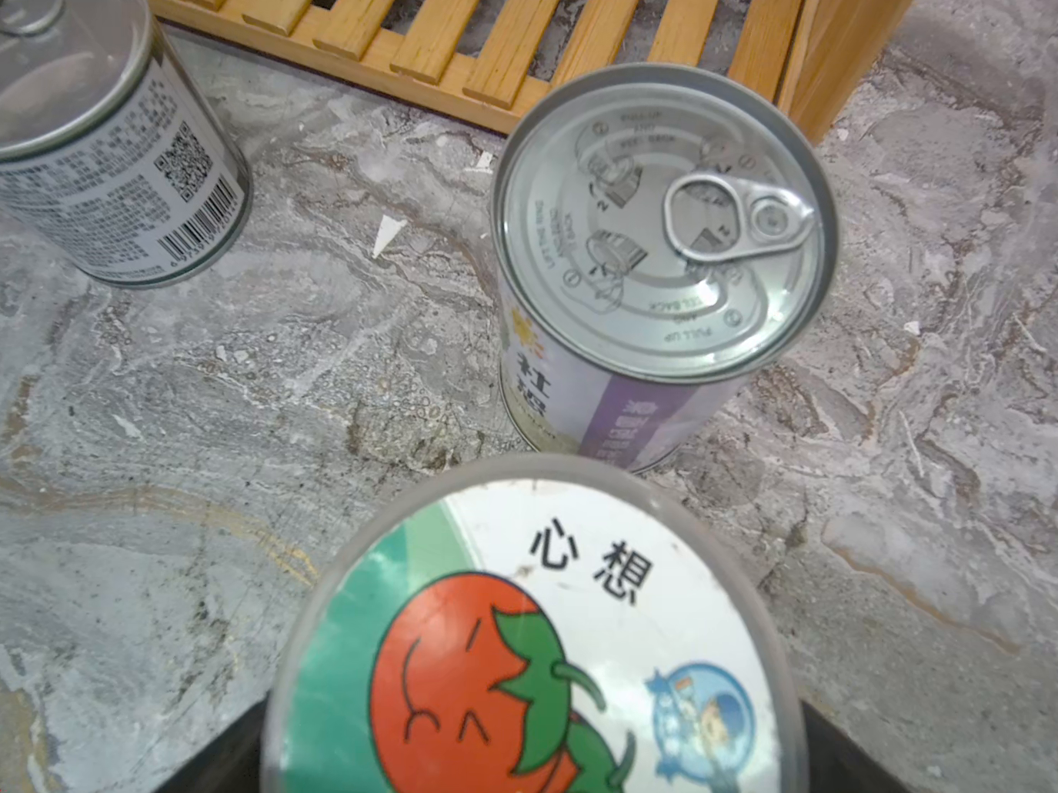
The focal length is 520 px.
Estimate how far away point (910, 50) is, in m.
0.24
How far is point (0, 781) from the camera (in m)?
0.15
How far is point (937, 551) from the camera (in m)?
0.18
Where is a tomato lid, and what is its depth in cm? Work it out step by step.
Pixel: (535, 729)
Opposite edges: (277, 677), (789, 677)
Apparent size = 789 - 277 = 512 px
Real size ≈ 8.2 cm
Depth = focal length * real size / apparent size = 520 * 8.2 / 512 = 8.3 cm
